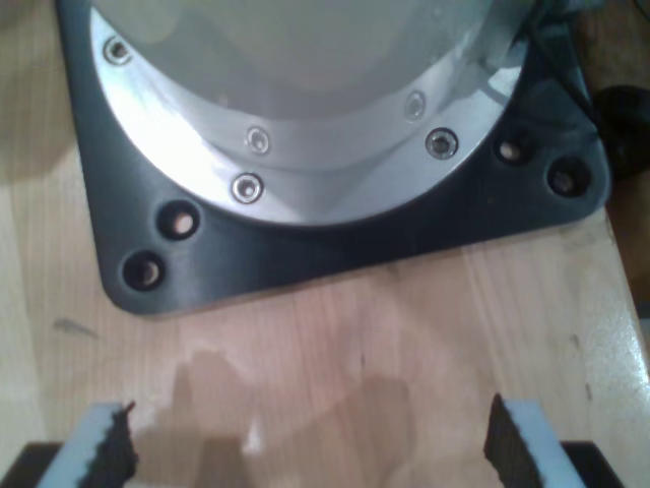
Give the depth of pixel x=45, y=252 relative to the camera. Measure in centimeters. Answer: Close to 18.5 centimeters.
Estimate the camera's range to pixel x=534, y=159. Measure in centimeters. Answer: I'd say 18.0 centimeters.
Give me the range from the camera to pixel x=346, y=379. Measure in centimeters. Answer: I'd estimate 17.7 centimeters.
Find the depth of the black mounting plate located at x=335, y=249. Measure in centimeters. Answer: The depth is 17.8 centimeters.
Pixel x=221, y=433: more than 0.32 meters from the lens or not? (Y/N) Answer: N
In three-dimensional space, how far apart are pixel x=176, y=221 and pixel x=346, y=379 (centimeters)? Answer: roughly 6.8 centimeters
